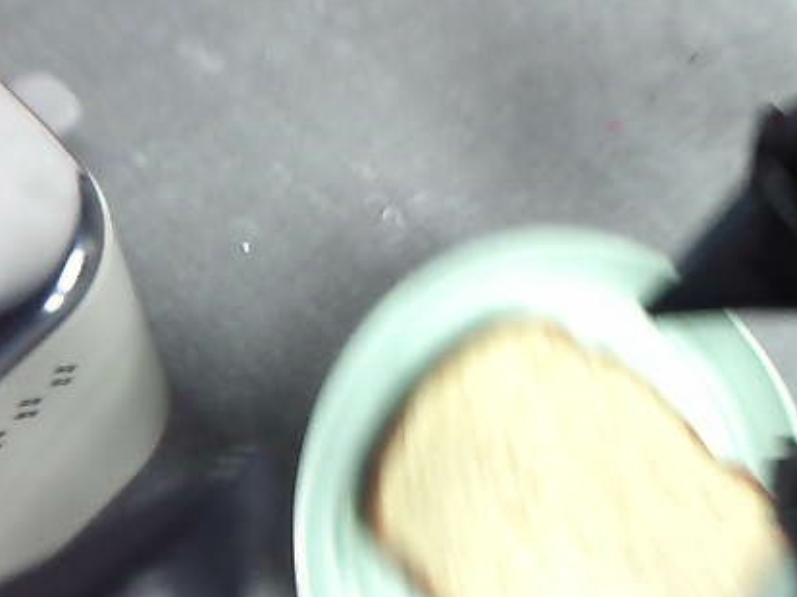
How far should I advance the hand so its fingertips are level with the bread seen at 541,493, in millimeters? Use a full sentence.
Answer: Projected onto the approach axis, the distance from the fingertips to the bread seen at 541,493 comes to 110 millimeters.
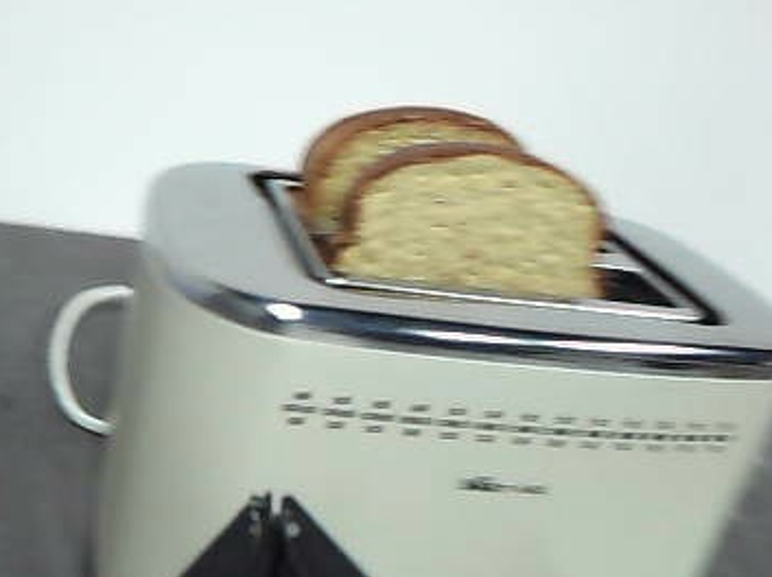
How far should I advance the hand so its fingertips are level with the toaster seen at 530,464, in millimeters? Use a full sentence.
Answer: Projected onto the approach axis, the distance from the fingertips to the toaster seen at 530,464 comes to 189 millimeters.
